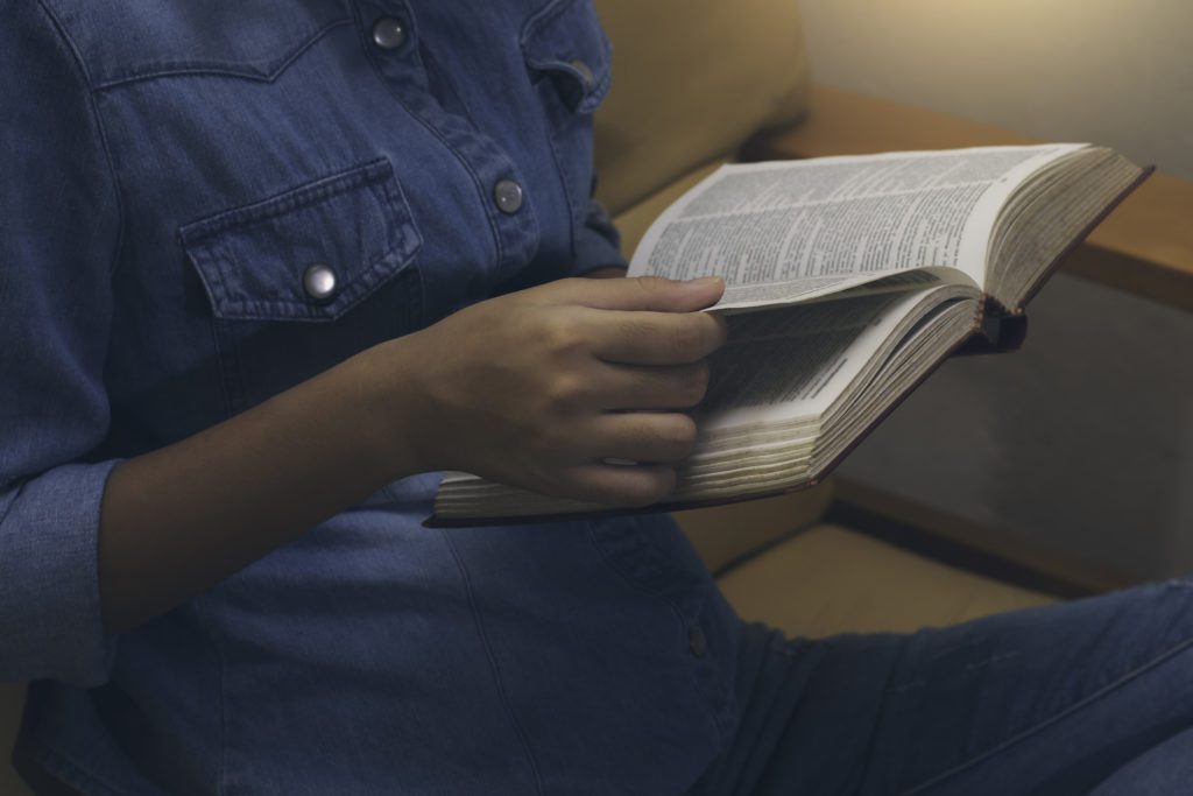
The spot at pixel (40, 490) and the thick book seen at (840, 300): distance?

Around 27.6 cm

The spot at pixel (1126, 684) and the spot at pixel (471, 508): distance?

Around 27.9 cm

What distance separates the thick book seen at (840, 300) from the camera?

Around 71.7 cm

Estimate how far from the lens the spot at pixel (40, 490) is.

Around 69.1 cm

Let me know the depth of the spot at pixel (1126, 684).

Around 81.0 cm

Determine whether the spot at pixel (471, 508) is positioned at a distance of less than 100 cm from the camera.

Yes

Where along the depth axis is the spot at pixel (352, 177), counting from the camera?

Around 75.3 cm

